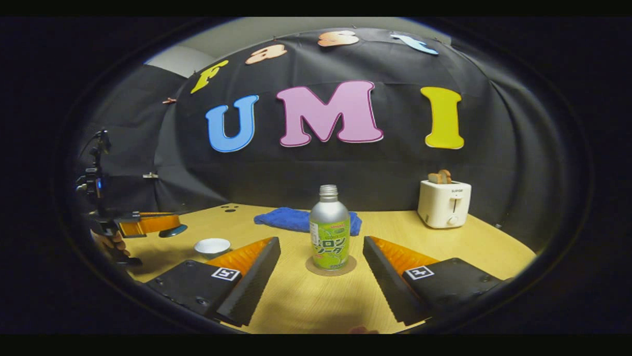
Taking depth into account, pixel (298, 291) and pixel (335, 150) are four hundred seventy-five millimetres apart.
Taking depth into account, pixel (300, 103) and pixel (201, 119) are five hundred four millimetres apart.
Taking depth into account, pixel (446, 203) and pixel (357, 113) are four hundred nineteen millimetres apart.
In this image, the depth of pixel (298, 291) is roughly one hundred eighty-two millimetres.
The estimated depth of pixel (335, 150) from the camera is five hundred twenty-eight millimetres.
